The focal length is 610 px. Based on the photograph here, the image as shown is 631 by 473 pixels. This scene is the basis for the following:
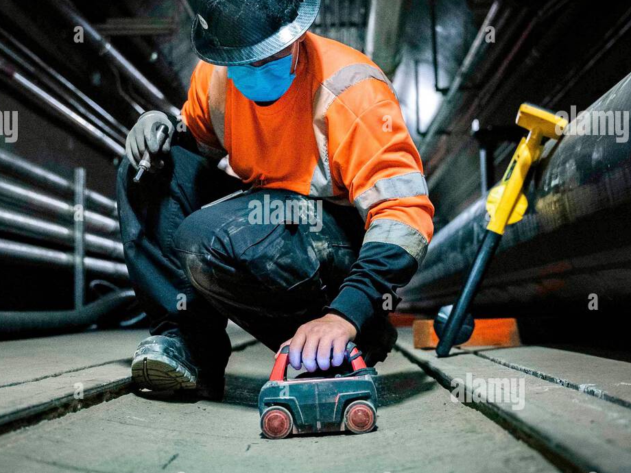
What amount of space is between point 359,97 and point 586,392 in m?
0.84

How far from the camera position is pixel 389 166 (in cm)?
147

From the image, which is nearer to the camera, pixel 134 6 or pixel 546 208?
pixel 546 208

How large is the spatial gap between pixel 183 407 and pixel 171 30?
3465 millimetres

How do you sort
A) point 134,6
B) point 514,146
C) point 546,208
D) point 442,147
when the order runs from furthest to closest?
point 442,147, point 514,146, point 134,6, point 546,208

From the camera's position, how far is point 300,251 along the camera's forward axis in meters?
1.63

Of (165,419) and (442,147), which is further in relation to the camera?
(442,147)

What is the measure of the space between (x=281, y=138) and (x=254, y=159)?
10 centimetres

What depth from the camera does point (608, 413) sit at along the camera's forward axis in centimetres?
108

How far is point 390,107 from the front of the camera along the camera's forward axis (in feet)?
4.96

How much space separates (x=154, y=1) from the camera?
4573mm

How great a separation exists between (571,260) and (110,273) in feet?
13.3

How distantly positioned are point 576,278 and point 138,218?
61.0 inches

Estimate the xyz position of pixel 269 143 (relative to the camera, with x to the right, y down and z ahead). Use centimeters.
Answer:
(-13, -26, 170)

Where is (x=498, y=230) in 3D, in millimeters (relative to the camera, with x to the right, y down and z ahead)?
(659, -20, 2232)

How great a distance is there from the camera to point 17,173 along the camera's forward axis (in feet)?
13.0

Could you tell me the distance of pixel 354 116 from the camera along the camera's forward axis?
1.51 m

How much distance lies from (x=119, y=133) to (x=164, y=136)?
413 centimetres

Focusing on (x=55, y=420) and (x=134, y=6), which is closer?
(x=55, y=420)

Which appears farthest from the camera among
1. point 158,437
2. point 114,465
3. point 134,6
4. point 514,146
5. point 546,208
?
point 514,146

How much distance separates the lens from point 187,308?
5.87 feet

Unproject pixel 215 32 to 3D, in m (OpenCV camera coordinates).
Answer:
(-0.26, -0.52, 1.54)

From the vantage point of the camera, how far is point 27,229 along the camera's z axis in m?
3.97
